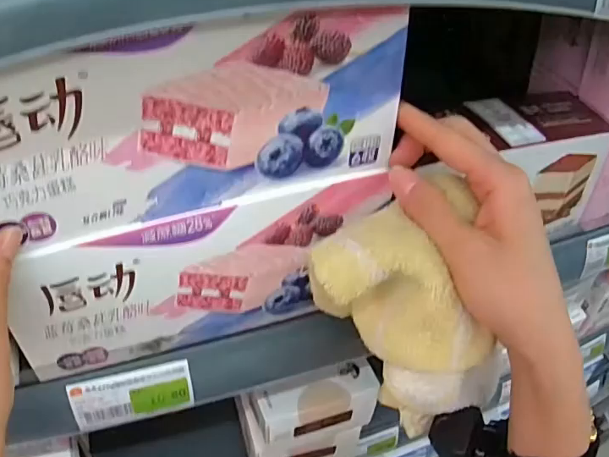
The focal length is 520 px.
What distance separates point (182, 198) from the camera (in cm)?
25.0

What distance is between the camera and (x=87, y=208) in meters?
0.228

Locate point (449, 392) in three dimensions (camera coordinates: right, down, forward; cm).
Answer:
(8.6, 8.6, 27.7)

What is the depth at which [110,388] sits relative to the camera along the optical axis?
303 mm

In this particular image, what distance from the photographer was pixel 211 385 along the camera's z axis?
13.24 inches

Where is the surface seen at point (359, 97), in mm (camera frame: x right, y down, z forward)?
(30, -65, 256)

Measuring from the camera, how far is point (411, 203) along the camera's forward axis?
264 mm

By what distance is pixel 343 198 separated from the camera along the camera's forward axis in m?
0.291

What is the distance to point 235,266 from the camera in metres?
0.289

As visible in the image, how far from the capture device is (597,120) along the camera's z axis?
15.50 inches

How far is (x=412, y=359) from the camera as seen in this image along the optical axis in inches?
10.61

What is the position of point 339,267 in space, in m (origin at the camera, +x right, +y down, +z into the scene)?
(0.017, 0.018, 0.248)
